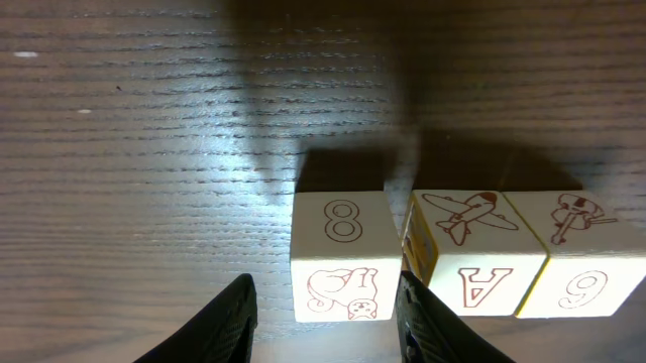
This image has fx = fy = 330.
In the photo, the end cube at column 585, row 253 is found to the right of the gripper.
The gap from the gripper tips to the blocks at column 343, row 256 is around 1.9 cm.
